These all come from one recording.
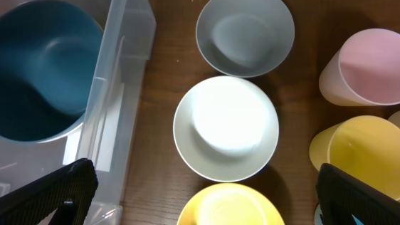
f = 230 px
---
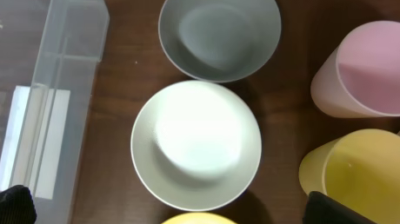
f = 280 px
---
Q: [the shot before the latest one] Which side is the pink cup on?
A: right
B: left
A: A
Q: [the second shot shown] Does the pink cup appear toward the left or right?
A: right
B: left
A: A
